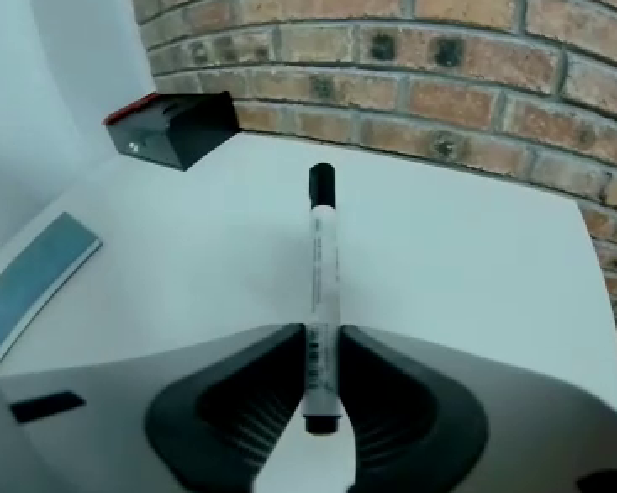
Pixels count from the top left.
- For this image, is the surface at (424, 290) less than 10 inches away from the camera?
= yes
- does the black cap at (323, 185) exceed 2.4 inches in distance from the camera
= yes
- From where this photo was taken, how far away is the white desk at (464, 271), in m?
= 0.207
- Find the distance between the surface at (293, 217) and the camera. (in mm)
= 277
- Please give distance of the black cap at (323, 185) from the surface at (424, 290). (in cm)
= 12.9
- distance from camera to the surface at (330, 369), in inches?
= 4.4
